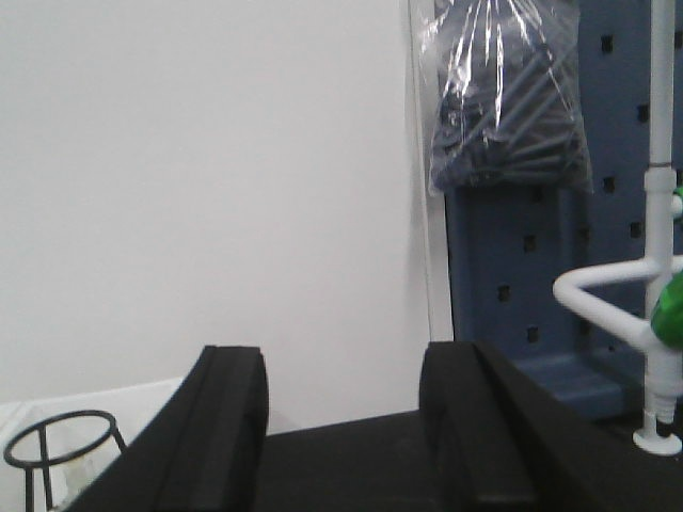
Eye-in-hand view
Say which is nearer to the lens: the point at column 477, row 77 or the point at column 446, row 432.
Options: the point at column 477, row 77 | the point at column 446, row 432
the point at column 446, row 432
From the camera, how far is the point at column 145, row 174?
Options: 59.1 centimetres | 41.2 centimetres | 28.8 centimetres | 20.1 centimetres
59.1 centimetres
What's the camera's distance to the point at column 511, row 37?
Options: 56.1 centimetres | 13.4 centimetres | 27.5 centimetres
56.1 centimetres
